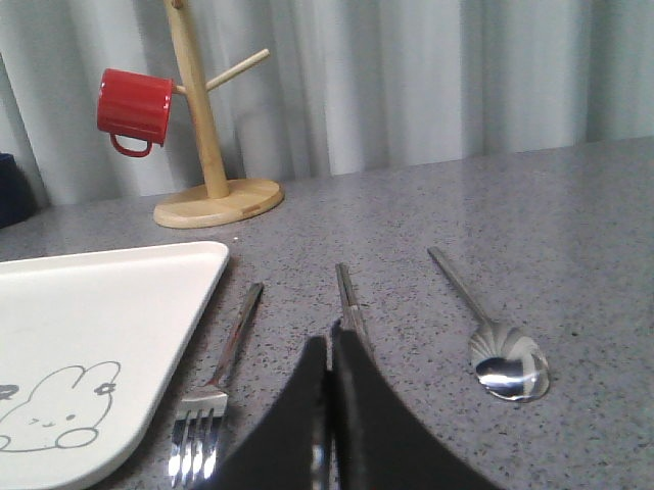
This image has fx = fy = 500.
Is the gripper going to be short of the spoon at (496, 347) even after moving 80 mm in the direction it points? (Y/N)
Answer: Y
